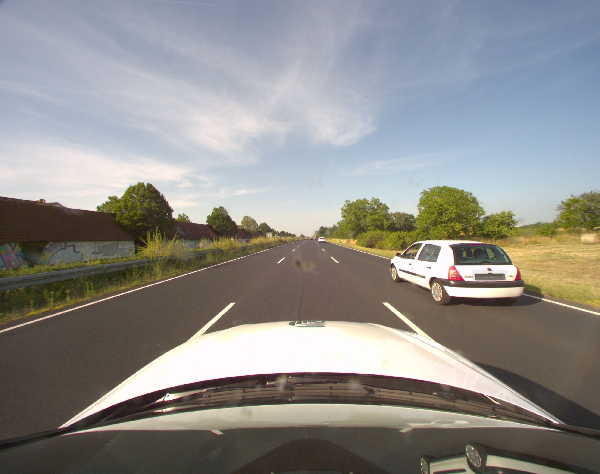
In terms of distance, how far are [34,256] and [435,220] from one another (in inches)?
1708

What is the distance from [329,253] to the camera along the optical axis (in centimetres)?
2045

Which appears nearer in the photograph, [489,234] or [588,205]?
[489,234]

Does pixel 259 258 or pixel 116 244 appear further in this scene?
pixel 116 244

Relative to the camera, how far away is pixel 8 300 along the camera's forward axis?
5519 mm

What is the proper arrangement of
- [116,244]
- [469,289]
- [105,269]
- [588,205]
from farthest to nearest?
[588,205], [116,244], [105,269], [469,289]

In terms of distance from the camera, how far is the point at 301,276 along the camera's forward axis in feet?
28.2

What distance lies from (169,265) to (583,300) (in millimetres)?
14052

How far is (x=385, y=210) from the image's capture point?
4359 cm

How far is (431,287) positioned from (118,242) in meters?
38.7

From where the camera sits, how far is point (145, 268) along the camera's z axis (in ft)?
32.0

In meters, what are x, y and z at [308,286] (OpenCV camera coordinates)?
(0.14, 1.53, 6.78)

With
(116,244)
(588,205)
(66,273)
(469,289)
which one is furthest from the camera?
(588,205)

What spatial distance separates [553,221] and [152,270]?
50.8 m

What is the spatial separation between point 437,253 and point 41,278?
10.3 metres

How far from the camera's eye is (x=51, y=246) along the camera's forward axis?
2321 centimetres

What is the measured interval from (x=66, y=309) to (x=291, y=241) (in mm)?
66460

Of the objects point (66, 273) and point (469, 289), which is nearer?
point (469, 289)

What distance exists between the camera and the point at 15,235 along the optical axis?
2050 centimetres

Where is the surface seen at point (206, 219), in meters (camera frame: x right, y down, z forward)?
(-27.25, -4.36, 62.75)

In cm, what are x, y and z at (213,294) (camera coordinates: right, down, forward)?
(-249, 157, 614)

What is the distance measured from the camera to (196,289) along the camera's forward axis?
6.74 metres

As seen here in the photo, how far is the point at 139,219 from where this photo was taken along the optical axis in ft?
108
